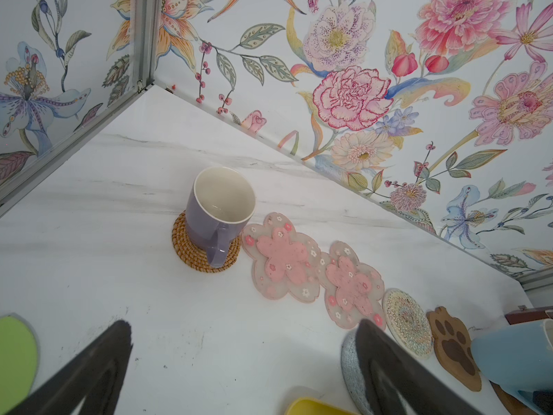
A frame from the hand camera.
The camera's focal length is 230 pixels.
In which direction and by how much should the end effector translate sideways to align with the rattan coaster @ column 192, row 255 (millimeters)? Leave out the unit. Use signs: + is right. -69
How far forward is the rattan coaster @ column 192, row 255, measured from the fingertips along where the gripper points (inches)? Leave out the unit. 8.0
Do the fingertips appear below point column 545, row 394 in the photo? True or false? False.
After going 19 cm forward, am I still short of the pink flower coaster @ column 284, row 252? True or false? True.
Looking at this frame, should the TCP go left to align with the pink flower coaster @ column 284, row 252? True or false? False.
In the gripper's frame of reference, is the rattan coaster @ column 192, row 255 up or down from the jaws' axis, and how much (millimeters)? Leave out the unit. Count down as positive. 124
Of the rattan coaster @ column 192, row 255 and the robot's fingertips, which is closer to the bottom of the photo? The robot's fingertips.
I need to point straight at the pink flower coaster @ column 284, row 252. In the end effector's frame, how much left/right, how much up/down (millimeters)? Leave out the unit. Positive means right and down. [75, 165]
